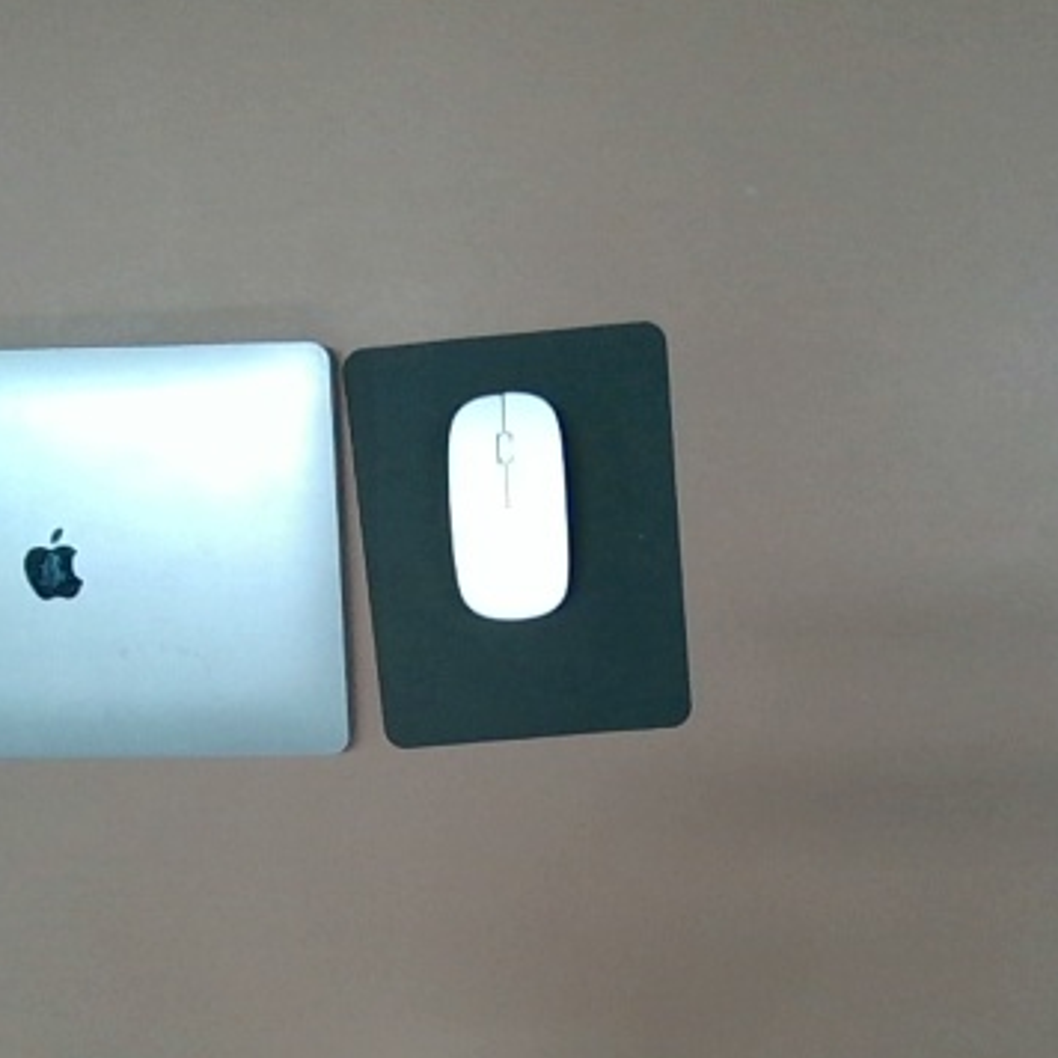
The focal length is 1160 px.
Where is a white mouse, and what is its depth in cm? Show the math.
Pixel: (506, 441)
Edges: (502, 393), (514, 619)
Size in pixels = √((514 − 502)² + (619 − 393)²) = 226 px
Actual size ≈ 11.4 cm
Depth = focal length × actual size ÷ size in pixels = 1160 × 11.4 ÷ 226 = 58.5 cm
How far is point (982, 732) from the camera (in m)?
0.613
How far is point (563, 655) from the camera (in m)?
0.609
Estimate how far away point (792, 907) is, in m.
0.633
